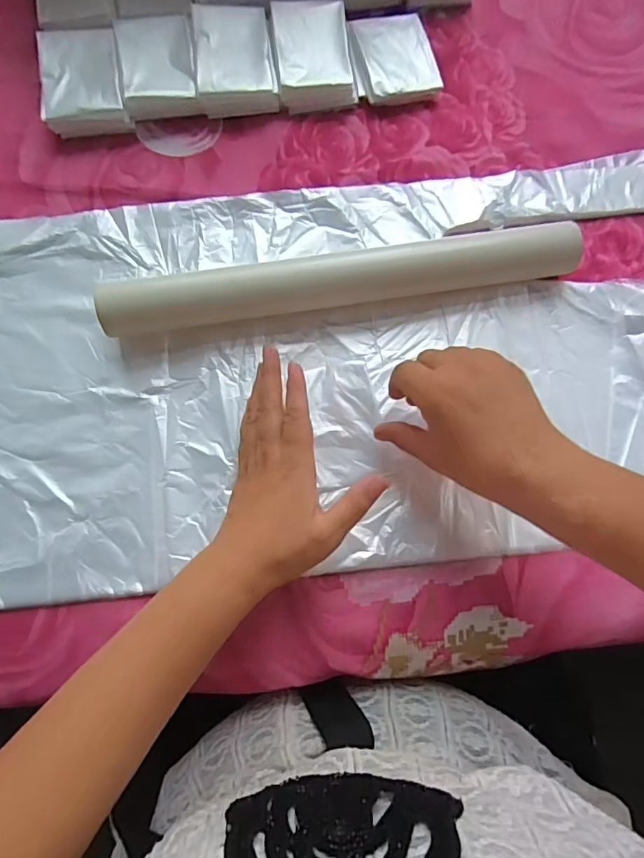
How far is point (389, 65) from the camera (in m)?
0.42
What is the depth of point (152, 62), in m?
0.41
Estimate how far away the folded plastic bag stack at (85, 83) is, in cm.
41.9
